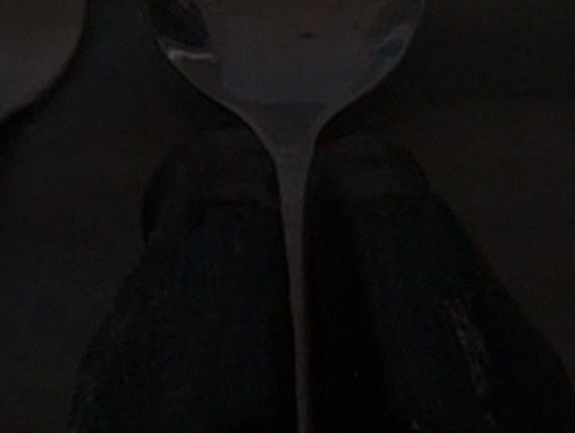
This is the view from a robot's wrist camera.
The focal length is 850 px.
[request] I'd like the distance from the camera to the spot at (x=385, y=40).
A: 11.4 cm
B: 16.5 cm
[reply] A
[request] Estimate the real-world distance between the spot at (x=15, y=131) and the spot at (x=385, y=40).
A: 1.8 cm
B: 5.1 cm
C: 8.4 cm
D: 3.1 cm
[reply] B
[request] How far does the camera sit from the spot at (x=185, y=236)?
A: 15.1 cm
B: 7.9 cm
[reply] B
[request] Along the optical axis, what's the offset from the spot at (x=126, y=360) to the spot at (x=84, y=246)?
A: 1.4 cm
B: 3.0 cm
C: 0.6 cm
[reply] B
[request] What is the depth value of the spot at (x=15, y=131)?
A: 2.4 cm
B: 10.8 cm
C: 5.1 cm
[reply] B
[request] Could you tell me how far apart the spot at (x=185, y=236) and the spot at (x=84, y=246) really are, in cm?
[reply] 2.3 cm
